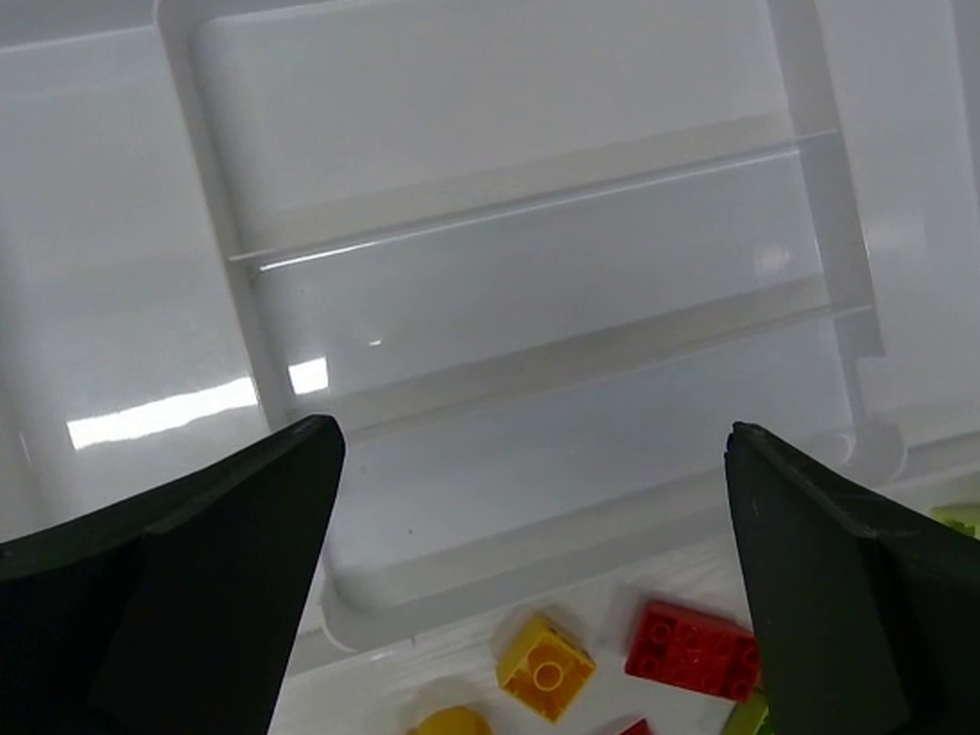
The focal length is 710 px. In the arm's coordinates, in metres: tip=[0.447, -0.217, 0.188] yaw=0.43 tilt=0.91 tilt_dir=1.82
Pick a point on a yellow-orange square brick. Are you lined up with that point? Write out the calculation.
Yellow-orange square brick: at (543, 671)
Spot straight below the gripper: (458, 395)
Gap right in the picture ≈ 0.037 m
Gap up in the picture ≈ -0.123 m
Picture right, in the arm's axes = (cos(yaw), sin(yaw)) = (cos(0.43), sin(0.43)) = (0.909, 0.417)
Picture up, in the arm's axes = (-sin(yaw), cos(yaw)) = (-0.417, 0.909)
Move = gap right × picture right + gap up × picture up = 0.037 × (0.909, 0.417) + (-0.123) × (-0.417, 0.909) = (0.085, -0.096) m
Goal = tip + move = (0.447, -0.217) + (0.085, -0.096) = (0.532, -0.313) m
Distance to move = √(0.085² + (-0.096)²) = 0.128 m
Lined up (within 0.02 m)? 0.128 ≥ 0.02, so no
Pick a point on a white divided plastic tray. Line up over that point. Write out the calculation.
White divided plastic tray: at (524, 205)
Spot straight below the gripper: (458, 395)
Gap right in the picture ≈ 0.028 m
Gap up in the picture ≈ 0.085 m
Picture right, in the arm's axes = (cos(yaw), sin(yaw)) = (cos(0.43), sin(0.43)) = (0.909, 0.417)
Picture up, in the arm's axes = (-sin(yaw), cos(yaw)) = (-0.417, 0.909)
Move = gap right × picture right + gap up × picture up = 0.028 × (0.909, 0.417) + 0.085 × (-0.417, 0.909) = (-0.010, 0.089) m
Goal = tip + move = (0.447, -0.217) + (-0.010, 0.089) = (0.437, -0.128) m
Distance to move = √((-0.010)² + 0.089²) = 0.090 m
Already lined up (within 0.02 m)? 0.090 ≥ 0.02, so no
